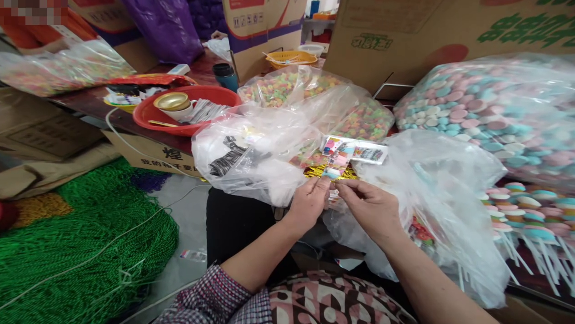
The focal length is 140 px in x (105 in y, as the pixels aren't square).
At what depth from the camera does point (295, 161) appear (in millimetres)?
362

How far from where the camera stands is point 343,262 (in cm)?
71.6

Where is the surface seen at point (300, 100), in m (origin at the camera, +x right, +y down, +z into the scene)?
(0.044, -0.267, 0.472)

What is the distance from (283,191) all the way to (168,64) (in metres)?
1.191

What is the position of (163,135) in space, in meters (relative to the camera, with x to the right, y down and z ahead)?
(-0.410, -0.117, 0.464)

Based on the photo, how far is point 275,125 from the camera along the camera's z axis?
0.372 metres

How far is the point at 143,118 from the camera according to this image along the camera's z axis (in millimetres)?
394

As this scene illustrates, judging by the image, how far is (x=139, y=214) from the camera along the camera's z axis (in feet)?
2.779

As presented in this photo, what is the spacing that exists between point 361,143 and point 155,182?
4.353 feet

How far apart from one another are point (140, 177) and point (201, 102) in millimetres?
964

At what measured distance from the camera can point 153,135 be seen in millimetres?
467

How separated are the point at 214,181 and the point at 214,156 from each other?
0.083 m

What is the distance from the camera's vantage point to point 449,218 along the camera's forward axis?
242 millimetres

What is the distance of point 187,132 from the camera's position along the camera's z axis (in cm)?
38.2

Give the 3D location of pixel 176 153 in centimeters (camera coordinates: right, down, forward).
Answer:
(-51.9, -5.1, 65.7)

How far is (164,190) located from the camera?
991 mm

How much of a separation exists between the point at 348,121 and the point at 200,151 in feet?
1.431

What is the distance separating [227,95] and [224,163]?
1.123 feet
